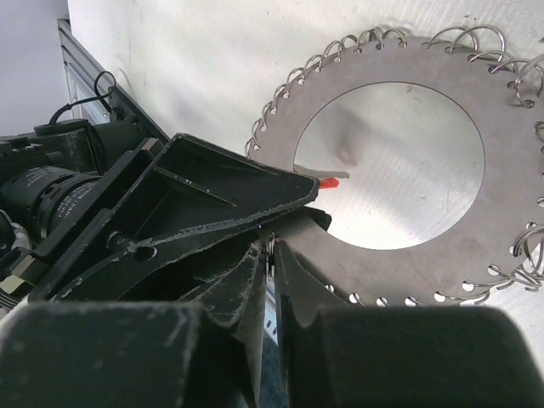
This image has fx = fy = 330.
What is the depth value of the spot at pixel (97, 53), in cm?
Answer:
Looks like 49.0 cm.
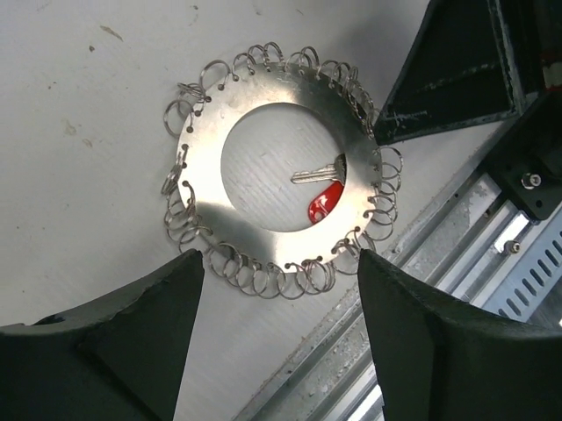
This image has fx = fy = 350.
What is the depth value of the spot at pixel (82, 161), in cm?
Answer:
Looks like 21.0 cm.
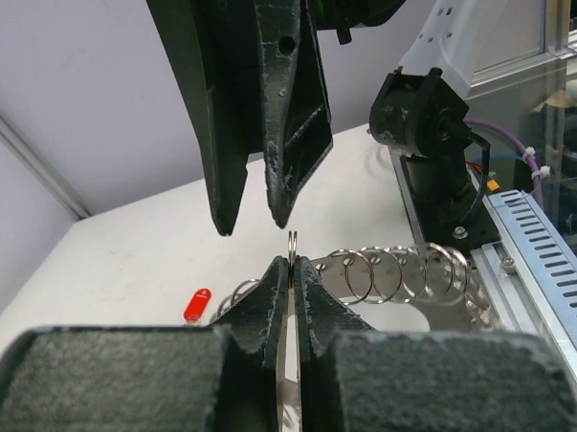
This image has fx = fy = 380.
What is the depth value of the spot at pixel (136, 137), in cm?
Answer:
Looks like 77.4 cm.
